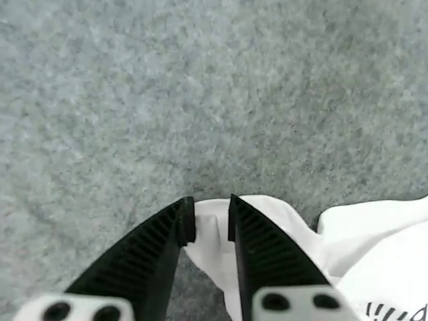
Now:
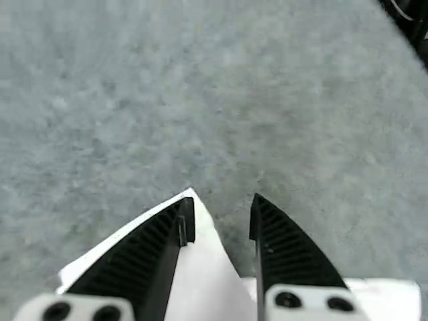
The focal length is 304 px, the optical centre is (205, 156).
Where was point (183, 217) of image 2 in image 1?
on the gripper
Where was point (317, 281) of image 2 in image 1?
on the gripper
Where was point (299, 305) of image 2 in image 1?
on the gripper
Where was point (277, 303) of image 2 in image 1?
on the gripper
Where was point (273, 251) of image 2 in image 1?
on the gripper
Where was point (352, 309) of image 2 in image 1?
on the gripper
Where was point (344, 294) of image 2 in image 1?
on the gripper
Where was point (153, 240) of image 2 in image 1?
on the gripper
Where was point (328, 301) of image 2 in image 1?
on the gripper
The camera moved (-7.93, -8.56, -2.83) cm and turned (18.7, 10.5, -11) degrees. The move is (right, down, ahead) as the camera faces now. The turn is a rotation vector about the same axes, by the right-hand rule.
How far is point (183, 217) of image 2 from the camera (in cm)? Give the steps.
Match in image 1: it moves with the camera, so can't triangulate
Depth by eye ≈ 11.6 cm
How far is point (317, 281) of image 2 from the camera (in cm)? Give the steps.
Match in image 1: it moves with the camera, so can't triangulate
Depth by eye ≈ 8.2 cm
